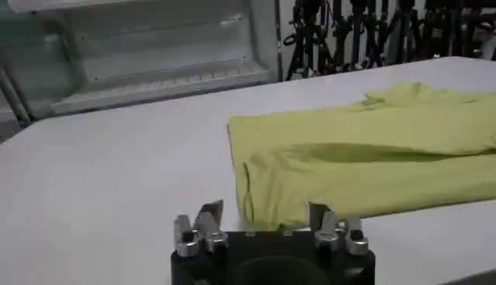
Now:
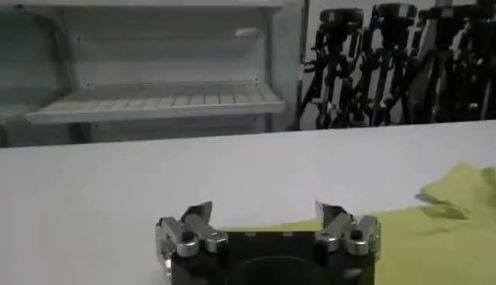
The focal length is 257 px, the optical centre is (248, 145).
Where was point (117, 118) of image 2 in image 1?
[128, 101]
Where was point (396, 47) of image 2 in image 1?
[365, 13]
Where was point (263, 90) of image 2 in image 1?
[251, 65]
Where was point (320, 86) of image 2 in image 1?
[302, 56]
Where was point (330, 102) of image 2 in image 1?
[311, 69]
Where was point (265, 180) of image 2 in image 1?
[251, 110]
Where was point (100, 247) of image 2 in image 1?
[147, 148]
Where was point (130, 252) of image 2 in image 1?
[167, 147]
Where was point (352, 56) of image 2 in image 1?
[323, 24]
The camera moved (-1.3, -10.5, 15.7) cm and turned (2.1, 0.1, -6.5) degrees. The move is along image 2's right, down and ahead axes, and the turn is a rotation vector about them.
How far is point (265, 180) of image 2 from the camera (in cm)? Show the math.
Same point in image 1: (251, 110)
Lens distortion: small
Without the rotation = (251, 110) rotated by (-2.1, -0.1, 6.5) degrees = (254, 120)
Shift in y = 120 - 180 = -60 px
Pixels from centre = 120 - 145 = -25 px
Depth = (focal length * move down - pixels from centre * move ahead) / shift = (257 * (-10.5) - (-25) * 15.7) / (-60) = (-2698.5 - (-392.5)) / (-60) = -2306 / (-60) = 38.4 cm
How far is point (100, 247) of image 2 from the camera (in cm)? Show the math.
Same point in image 1: (147, 148)
Lens distortion: small
Without the rotation = (147, 148) rotated by (-2.1, -0.1, 6.5) degrees = (146, 146)
Shift in y = 146 - 247 = -101 px
Pixels from centre = 146 - 145 = 1 px
Depth = (focal length * move down - pixels from centre * move ahead) / shift = (257 * (-10.5) - 1 * 15.7) / (-101) = (-2698.5 - 15.7) / (-101) = -2714.2 / (-101) = 26.9 cm
